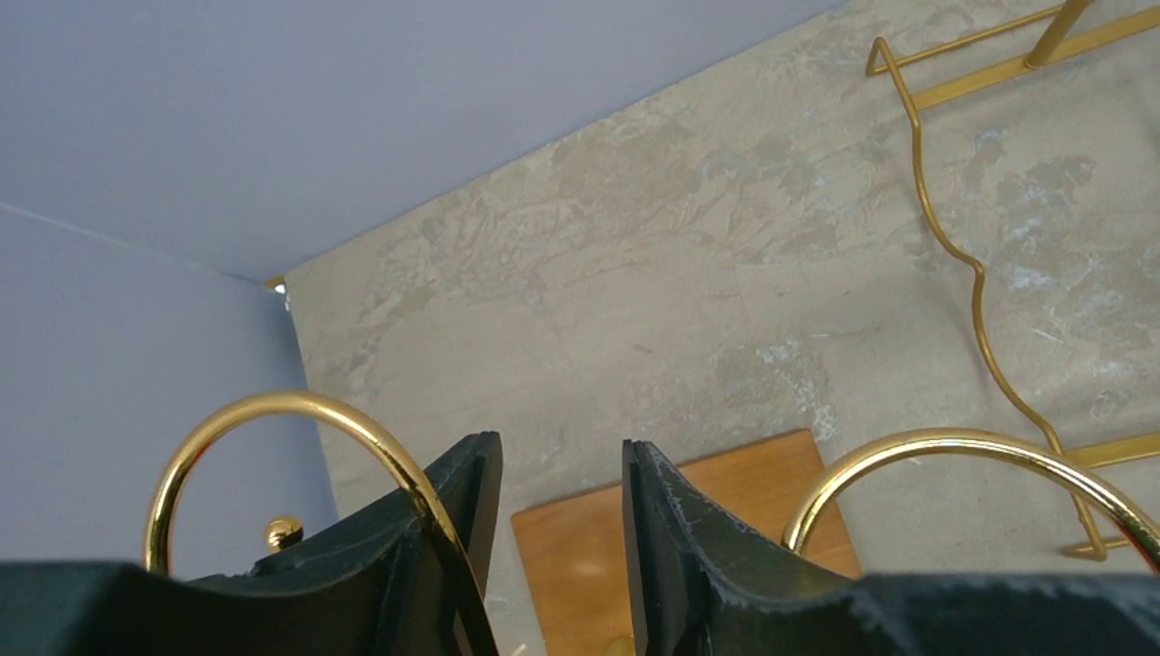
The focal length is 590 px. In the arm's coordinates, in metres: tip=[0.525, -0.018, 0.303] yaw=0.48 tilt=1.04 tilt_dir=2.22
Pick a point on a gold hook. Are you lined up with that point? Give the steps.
Gold hook: at (428, 513)
Where the gripper would land if lowered straight down: (681, 435)
Error right in the picture ~ -0.001 m
Error up in the picture ~ -0.013 m
Picture right, in the arm's axes = (cos(yaw), sin(yaw)) = (cos(0.48), sin(0.48)) = (0.887, 0.462)
Picture up, in the arm's axes = (-sin(yaw), cos(yaw)) = (-0.462, 0.887)
Move = error right * picture right + error up * picture up = -0.001 * (0.887, 0.462) + (-0.013) * (-0.462, 0.887) = (0.005, -0.012) m
Goal = tip + move = (0.525, -0.018) + (0.005, -0.012) = (0.530, -0.030) m
Length of the move = sqrt(0.005**2 + (-0.012)**2) = 0.013 m
Lined up (within 0.02 m)? 0.013 < 0.02, so yes
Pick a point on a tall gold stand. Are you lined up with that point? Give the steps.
Tall gold stand: at (1056, 47)
Where the gripper would land if lowered straight down: (681, 435)
Error right in the picture ~ 0.226 m
Error up in the picture ~ 0.222 m
Picture right, in the arm's axes = (cos(yaw), sin(yaw)) = (cos(0.48), sin(0.48)) = (0.887, 0.462)
Picture up, in the arm's axes = (-sin(yaw), cos(yaw)) = (-0.462, 0.887)
Move = error right * picture right + error up * picture up = 0.226 * (0.887, 0.462) + 0.222 * (-0.462, 0.887) = (0.098, 0.301) m
Goal = tip + move = (0.525, -0.018) + (0.098, 0.301) = (0.623, 0.283) m
Length of the move = sqrt(0.098**2 + 0.301**2) = 0.317 m
Lined up (within 0.02 m)? 0.317 >= 0.02, so no
